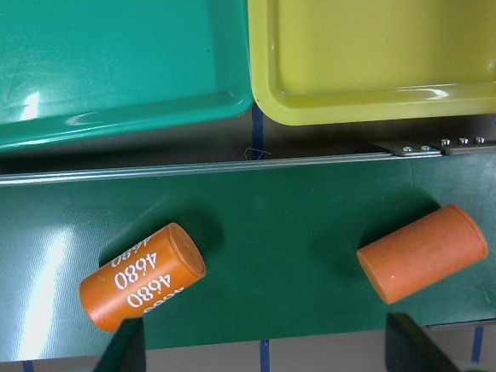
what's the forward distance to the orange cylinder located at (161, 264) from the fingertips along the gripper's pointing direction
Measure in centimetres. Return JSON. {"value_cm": 10.9}
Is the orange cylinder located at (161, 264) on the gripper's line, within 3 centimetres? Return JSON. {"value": false}
